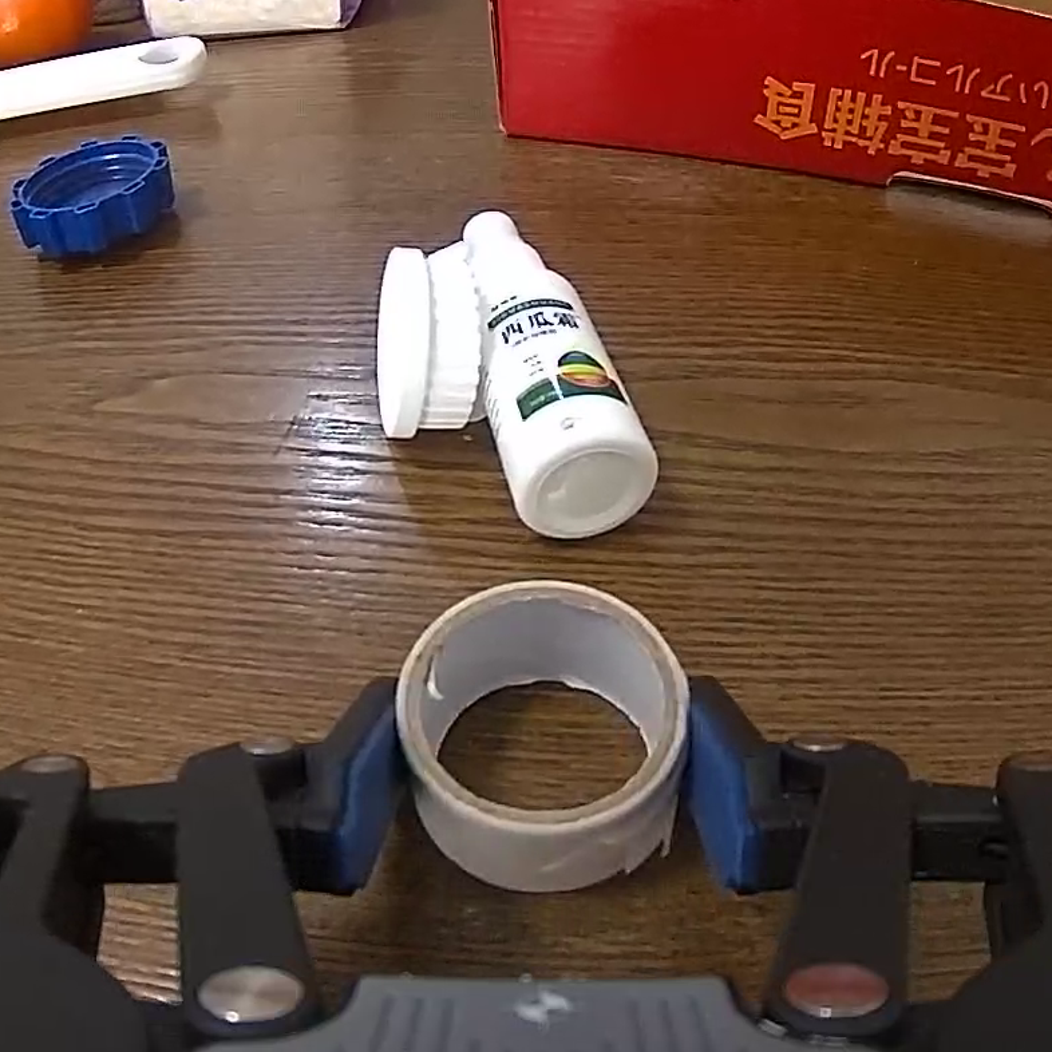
Cutting the print down the middle and keeping only the left piece, would you still have most of the blue cap near (66,206)? Answer: yes
Using a camera frame where z increases straight out from the lens, is the z value of the white bottle near (578,461) smaller than that of the blue cap near (66,206)? Answer: yes
Relative to the white bottle near (578,461), does the blue cap near (66,206) belong to the background or the foreground of the shot? Answer: the background
With a horizontal ruler's zero at the left edge of the photo, which has the smaller reading, the blue cap near (66,206) or the white bottle near (578,461)? Answer: the blue cap
If the photo is cropped starting at the lower edge, would the white bottle near (578,461) be removed before the blue cap near (66,206)? Answer: yes
Suppose the image is mirrored top-to-bottom; is the blue cap near (66,206) then positioned higher in it than the white bottle near (578,461)? Answer: no
